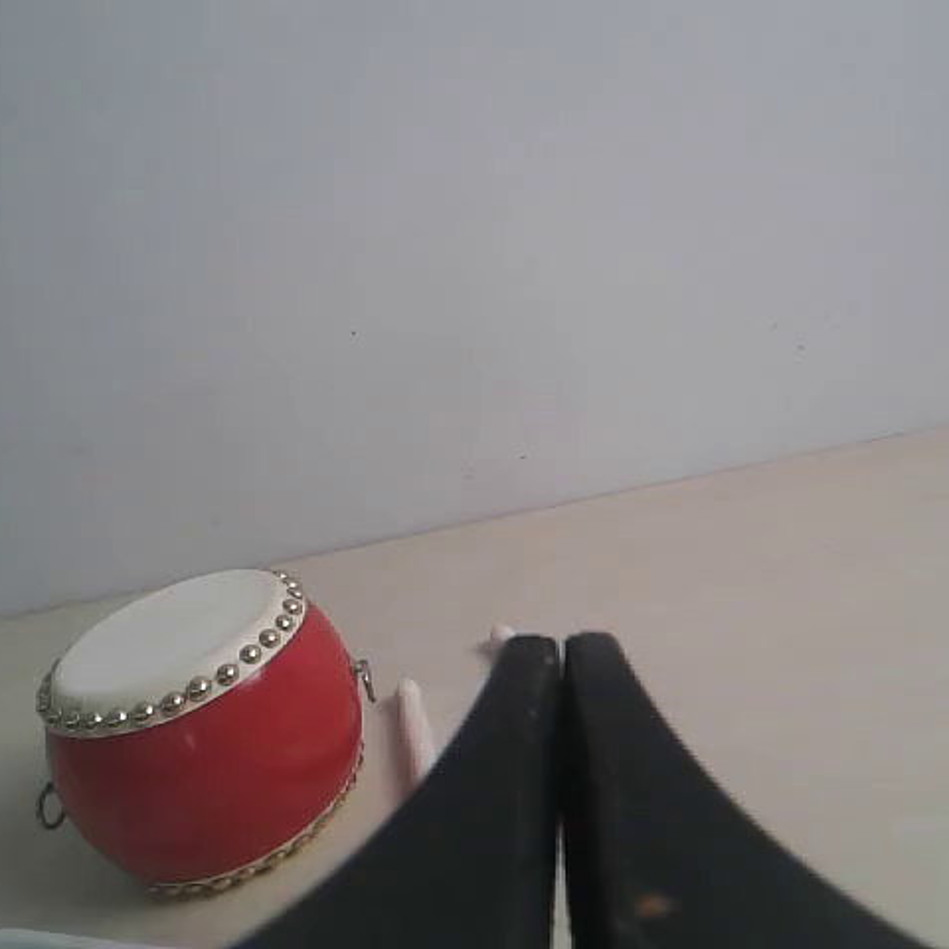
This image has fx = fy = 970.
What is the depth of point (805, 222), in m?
0.628
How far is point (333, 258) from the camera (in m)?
0.658
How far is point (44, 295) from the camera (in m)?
0.686
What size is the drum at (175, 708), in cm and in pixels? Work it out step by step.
Real span: about 14.6 cm
Endpoints: (103, 619), (291, 853)
Span in the image = sqrt((291 - 103)^2 + (853 - 619)^2) = 300 px
